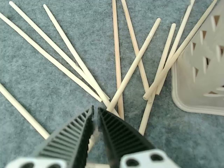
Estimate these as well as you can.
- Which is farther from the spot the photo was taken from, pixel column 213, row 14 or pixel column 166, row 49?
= pixel column 166, row 49
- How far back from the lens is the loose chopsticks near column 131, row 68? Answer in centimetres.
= 19
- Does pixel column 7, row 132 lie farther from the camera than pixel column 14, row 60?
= nope
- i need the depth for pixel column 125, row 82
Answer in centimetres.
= 18
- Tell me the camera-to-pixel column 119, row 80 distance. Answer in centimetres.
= 18
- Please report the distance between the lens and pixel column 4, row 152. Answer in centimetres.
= 15
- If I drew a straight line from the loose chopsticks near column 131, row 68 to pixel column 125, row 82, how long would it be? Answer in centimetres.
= 2
